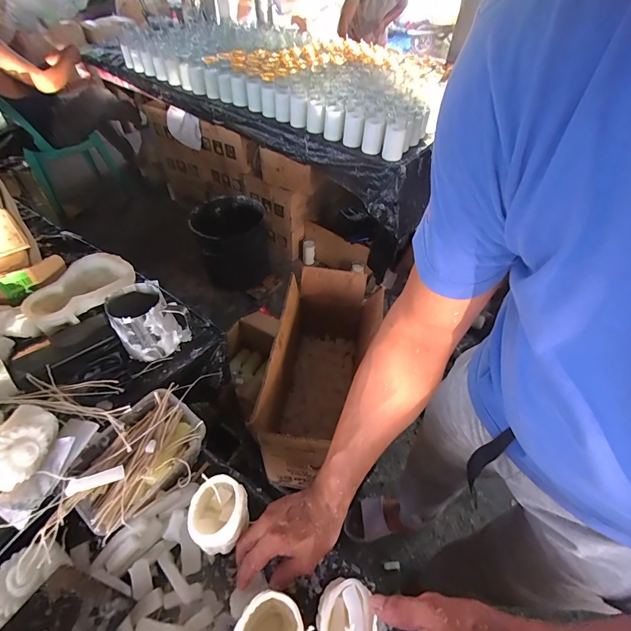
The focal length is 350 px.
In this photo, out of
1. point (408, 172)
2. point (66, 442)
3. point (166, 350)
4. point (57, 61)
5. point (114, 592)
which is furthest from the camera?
point (57, 61)

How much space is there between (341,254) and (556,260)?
57.47 inches

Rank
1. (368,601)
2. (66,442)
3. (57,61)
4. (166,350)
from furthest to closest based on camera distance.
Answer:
1. (57,61)
2. (166,350)
3. (66,442)
4. (368,601)

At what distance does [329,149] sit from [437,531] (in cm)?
128.9

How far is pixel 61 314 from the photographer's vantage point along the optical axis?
0.603 m

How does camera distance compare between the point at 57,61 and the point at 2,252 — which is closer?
the point at 2,252

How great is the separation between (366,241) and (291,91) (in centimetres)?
66.8

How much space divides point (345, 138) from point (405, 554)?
133.6 cm

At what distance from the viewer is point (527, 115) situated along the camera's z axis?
0.196m

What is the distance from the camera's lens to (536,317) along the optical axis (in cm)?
25.7

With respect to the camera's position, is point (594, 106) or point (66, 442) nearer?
point (594, 106)

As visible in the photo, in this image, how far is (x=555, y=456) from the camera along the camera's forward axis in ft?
1.011

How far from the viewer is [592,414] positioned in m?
0.252

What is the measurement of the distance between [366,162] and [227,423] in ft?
3.116

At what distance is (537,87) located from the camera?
0.188m

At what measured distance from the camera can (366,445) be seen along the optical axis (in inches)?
16.66

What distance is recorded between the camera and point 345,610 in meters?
0.360

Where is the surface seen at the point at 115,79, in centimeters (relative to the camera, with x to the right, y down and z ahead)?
(-95.5, -112.7, 168.7)

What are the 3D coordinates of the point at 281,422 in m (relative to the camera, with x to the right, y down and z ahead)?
(-0.088, 0.275, 0.905)

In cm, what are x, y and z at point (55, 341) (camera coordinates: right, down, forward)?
(-45.2, 4.5, 61.3)

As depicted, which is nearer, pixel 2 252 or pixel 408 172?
pixel 2 252

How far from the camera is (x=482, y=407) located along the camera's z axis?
48.8 cm

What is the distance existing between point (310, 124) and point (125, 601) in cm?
136.8
